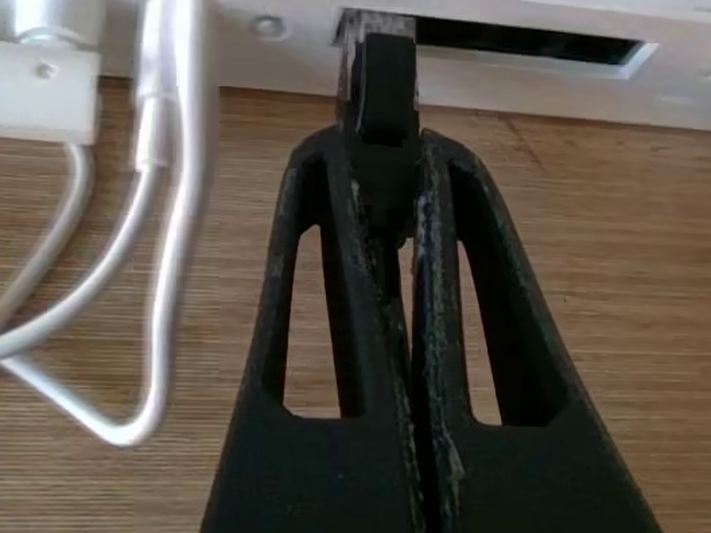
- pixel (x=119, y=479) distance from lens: 12.6 cm
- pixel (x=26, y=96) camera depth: 11.9 cm
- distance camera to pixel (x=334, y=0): 13.0 cm
